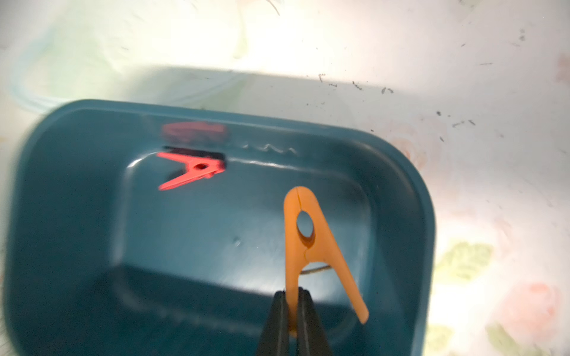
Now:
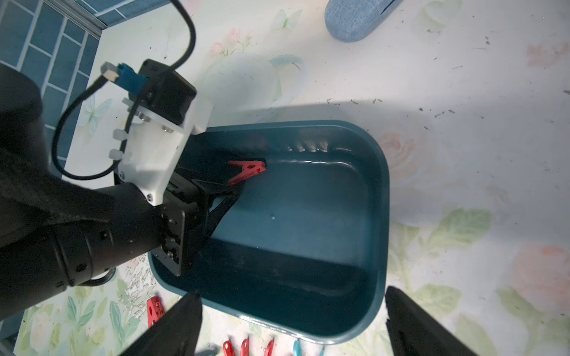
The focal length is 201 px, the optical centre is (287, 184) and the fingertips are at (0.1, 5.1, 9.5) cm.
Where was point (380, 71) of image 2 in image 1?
[394, 46]
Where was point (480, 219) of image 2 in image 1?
[482, 254]
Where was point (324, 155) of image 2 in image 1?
[315, 162]
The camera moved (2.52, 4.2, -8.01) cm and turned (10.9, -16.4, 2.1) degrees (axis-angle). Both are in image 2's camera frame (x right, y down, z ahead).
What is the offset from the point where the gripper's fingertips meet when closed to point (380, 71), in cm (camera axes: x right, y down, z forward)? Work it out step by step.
Match in image 1: (394, 46)
Lens distortion: small
Without the rotation = (394, 46) rotated by (-10.9, 16.4, -2.1) degrees = (458, 70)
Shift in x = 458 - 380 = 78 px
Pixels from centre = 458 - 287 = 171 px
Depth = (focal length · move right - pixels from centre · move ahead) / shift = (201 · 2.52 - 171 · (-8.01)) / 78 = (506.52 - (-1369.71)) / 78 = 1876.23 / 78 = 24.1 cm
Right of the camera ≈ 11.2 cm
Down from the camera ≈ -12.7 cm
Offset = (right, down, depth) - fingertips = (11.2, -12.7, 24.1) - (0.1, 5.1, 9.5) = (11.1, -17.8, 14.6) cm
Between the fingers? no
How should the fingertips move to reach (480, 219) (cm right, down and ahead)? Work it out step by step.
Match in image 1: (482, 254)
Lens distortion: small
Without the rotation = (482, 254) rotated by (-10.9, 16.4, -2.1) degrees = (691, 337)
Shift in x = 691 - 480 = 211 px
Pixels from centre = 691 - 287 = 404 px
Depth = (focal length · move right - pixels from centre · move ahead) / shift = (201 · 2.52 - 404 · (-8.01)) / 211 = (506.52 - (-3236.04)) / 211 = 3742.56 / 211 = 17.7 cm
Right of the camera ≈ 17.1 cm
Down from the camera ≈ 2.9 cm
Offset = (right, down, depth) - fingertips = (17.1, 2.9, 17.7) - (0.1, 5.1, 9.5) = (17.0, -2.2, 8.2) cm
Between the fingers? no
